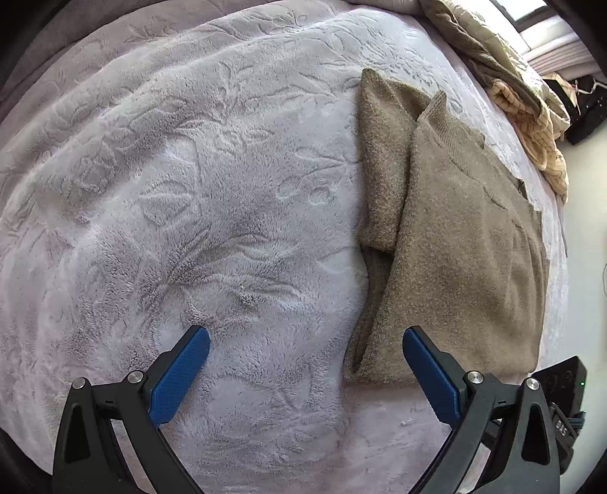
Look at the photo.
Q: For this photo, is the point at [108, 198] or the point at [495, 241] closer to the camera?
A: point at [108, 198]
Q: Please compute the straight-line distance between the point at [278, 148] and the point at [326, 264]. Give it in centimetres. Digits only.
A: 13.7
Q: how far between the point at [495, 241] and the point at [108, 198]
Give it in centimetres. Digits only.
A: 54.0
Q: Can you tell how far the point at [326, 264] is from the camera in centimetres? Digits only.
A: 24.6
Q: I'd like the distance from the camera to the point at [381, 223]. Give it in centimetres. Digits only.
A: 24.8
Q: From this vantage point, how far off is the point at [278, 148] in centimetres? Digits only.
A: 23.7
